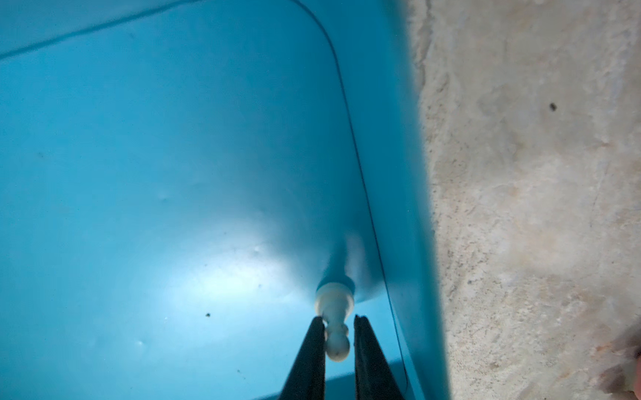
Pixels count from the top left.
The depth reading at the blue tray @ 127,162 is 7.8 cm.
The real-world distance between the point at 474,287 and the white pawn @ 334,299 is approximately 6.4 cm.
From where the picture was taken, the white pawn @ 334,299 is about 9.8 cm away.
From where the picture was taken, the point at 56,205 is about 8.3 cm away.
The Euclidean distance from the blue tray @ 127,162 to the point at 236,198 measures 3.2 cm.
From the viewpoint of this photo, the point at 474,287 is 10.9 cm away.
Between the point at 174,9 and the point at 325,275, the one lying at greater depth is the point at 325,275.
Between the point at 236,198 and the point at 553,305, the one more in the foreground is the point at 236,198.
